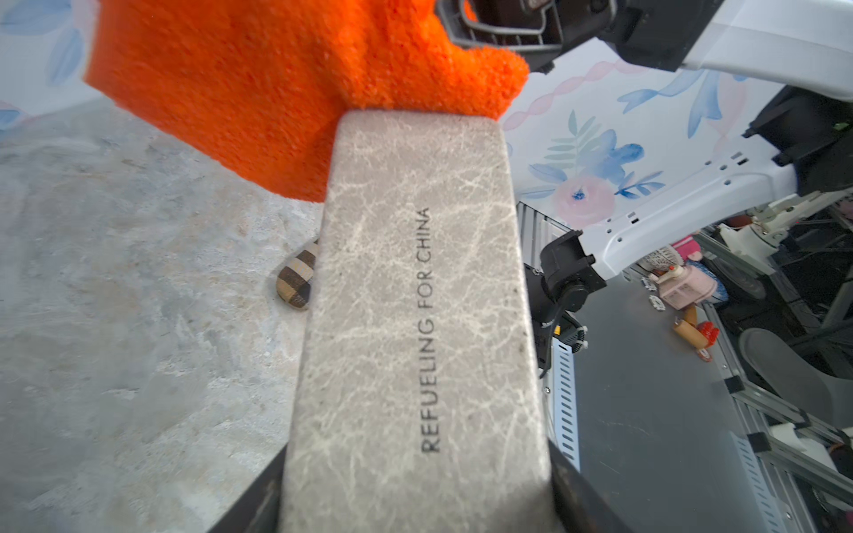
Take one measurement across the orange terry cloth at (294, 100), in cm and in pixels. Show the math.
Physical size ≈ 15.1 cm
Edges: (114, 100), (511, 100)
Size in pixels = 511 − 114 = 397 px
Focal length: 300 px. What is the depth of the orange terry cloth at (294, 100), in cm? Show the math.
Distance = focal length × physical size / size in pixels = 300 × 15.1 / 397 = 11.4 cm
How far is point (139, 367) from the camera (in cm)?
29.4
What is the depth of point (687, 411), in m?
0.540
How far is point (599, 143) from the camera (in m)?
0.620
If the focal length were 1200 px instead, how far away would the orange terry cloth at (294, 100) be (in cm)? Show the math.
Distance = focal length × physical size / size in pixels = 1200 × 15.1 / 397 = 45.6 cm
